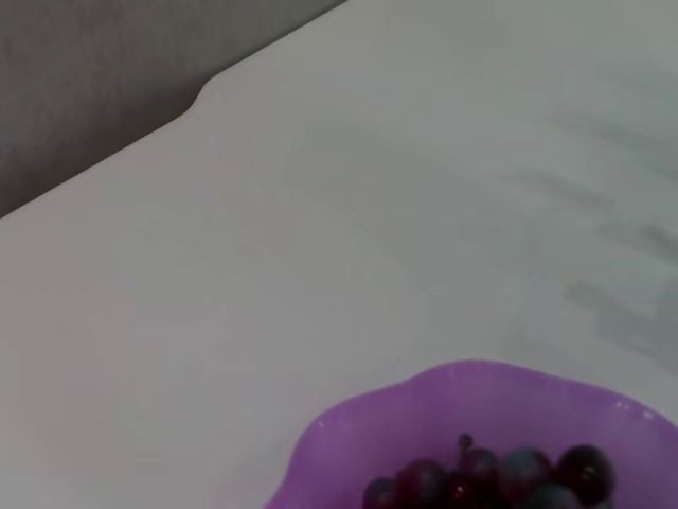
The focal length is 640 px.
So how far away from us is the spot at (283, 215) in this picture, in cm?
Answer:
About 44.6cm.
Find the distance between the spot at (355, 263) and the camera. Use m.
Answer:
About 0.413m.
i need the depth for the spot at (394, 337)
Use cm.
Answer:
About 37.3cm.
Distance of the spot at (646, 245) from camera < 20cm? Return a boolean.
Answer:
False
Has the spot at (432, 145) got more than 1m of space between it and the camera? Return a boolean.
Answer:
False
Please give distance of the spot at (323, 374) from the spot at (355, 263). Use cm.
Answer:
About 8.3cm.
